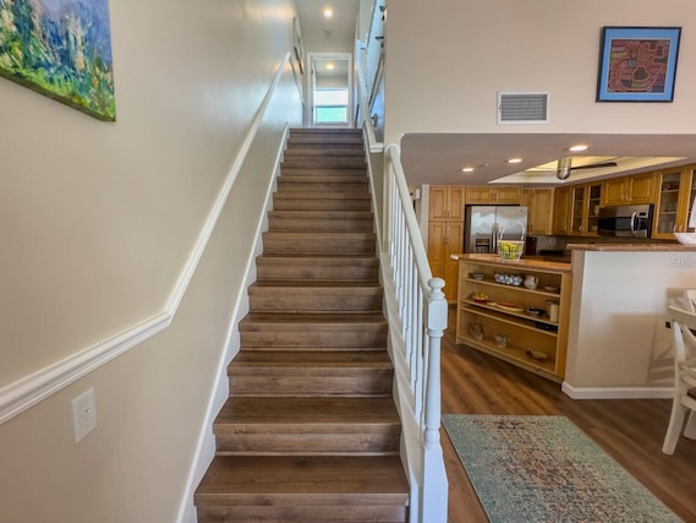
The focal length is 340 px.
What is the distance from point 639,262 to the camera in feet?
9.31

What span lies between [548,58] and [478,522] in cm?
287

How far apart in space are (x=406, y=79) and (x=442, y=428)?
2456mm

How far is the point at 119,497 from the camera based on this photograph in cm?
93

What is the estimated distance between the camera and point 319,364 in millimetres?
1907

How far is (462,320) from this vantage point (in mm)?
4137

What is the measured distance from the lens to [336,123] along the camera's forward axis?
25.2 ft

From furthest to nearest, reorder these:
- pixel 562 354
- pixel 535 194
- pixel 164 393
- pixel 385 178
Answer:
pixel 535 194 → pixel 562 354 → pixel 385 178 → pixel 164 393

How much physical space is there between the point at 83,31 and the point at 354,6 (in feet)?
19.8

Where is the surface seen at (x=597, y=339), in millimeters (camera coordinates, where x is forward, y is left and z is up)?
(2877, -2073, -652)

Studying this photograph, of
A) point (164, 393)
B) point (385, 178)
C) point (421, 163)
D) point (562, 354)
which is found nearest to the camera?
point (164, 393)

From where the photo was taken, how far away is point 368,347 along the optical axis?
6.98 feet

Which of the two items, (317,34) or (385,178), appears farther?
(317,34)

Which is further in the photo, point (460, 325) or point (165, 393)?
point (460, 325)

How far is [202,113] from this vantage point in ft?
4.85

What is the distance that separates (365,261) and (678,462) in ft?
7.35

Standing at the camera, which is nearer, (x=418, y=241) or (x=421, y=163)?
(x=418, y=241)

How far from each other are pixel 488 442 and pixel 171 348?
79.6 inches

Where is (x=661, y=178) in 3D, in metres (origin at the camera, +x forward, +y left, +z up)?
(4.23, -3.81, 1.01)

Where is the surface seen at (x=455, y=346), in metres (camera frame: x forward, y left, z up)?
(4.08, -1.28, -1.01)

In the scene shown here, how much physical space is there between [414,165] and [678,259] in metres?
2.49

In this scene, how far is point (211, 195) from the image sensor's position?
61.7 inches

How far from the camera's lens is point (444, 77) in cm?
241
